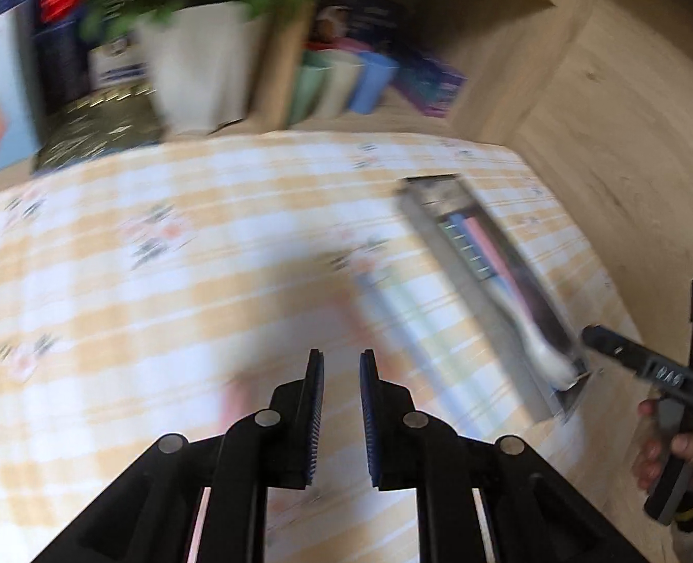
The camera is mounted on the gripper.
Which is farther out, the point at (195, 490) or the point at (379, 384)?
The point at (379, 384).

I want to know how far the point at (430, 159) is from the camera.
Around 43.6 centimeters.

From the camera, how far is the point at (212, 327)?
Around 21.3 centimeters.

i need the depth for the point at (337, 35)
Around 45.3 centimeters.

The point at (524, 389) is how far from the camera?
Around 24.5 centimeters.

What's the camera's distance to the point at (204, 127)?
Around 35.0 centimeters.

